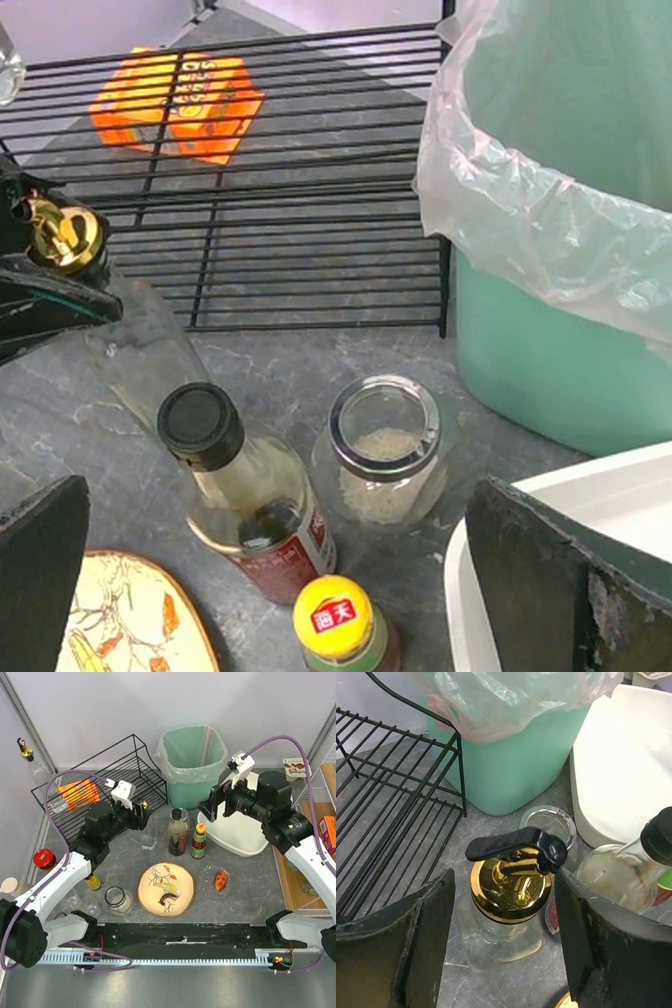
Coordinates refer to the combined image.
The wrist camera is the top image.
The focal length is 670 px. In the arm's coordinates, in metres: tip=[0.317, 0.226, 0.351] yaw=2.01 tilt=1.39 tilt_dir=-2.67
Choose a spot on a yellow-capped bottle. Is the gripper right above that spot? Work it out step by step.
Yellow-capped bottle: pixel (337, 628)
Where the gripper would land: (335, 623)
Gap right in the image ≈ 0.000 m
Gap up in the image ≈ -0.002 m
Image right, in the arm's axes = (cos(yaw), sin(yaw)) = (cos(2.01), sin(2.01)) = (-0.425, 0.905)
Image up, in the arm's axes = (-sin(yaw), cos(yaw)) = (-0.905, -0.425)
Move = gap right × image right + gap up × image up = 0.000 × (-0.425, 0.905) + (-0.002) × (-0.905, -0.425) = (0.002, 0.001) m
Target = tip + move = (0.317, 0.226) + (0.002, 0.001) = (0.319, 0.227) m
Length of the move = √(0.002² + 0.001²) = 0.002 m
Lined up (within 0.02 m)? 0.002 < 0.02, so yes
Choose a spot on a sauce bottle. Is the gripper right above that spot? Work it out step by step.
Sauce bottle: pixel (236, 496)
Where the gripper would land: (335, 623)
Gap right in the image ≈ -0.041 m
Gap up in the image ≈ 0.054 m
Image right, in the arm's axes = (cos(yaw), sin(yaw)) = (cos(2.01), sin(2.01)) = (-0.425, 0.905)
Image up, in the arm's axes = (-sin(yaw), cos(yaw)) = (-0.905, -0.425)
Move = gap right × image right + gap up × image up = -0.041 × (-0.425, 0.905) + 0.054 × (-0.905, -0.425) = (-0.031, -0.060) m
Target = tip + move = (0.317, 0.226) + (-0.031, -0.060) = (0.286, 0.166) m
Length of the move = √((-0.031)² + (-0.060)²) = 0.068 m
Lined up (within 0.02 m)? 0.068 ≥ 0.02, so no
